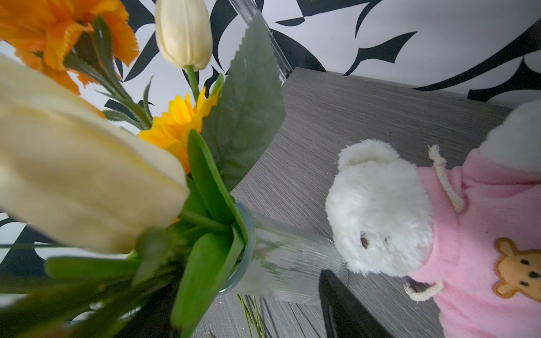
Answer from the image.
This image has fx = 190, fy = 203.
1. How far forward of the tool tip is the teddy, along the tool axis? (Unit: meters) Number only.
0.058
2. Do you know how far the fingertips are from the cream tulip at pixel (183, 21)? (Unit: meters) Number only.
0.138
3. Is the orange marigold at pixel (44, 26) at a distance of less than 0.36 meters from the tips of the gripper fingers?
Yes.
4. how far ahead along the gripper direction is the vase
(Unit: meters) Number only.
0.054
5. Give the lateral move that would center the gripper on the vase. (Unit: meters) Number only. Count right as positive.
0.021
6. With respect to the gripper, is the teddy located on the left or on the right?
right
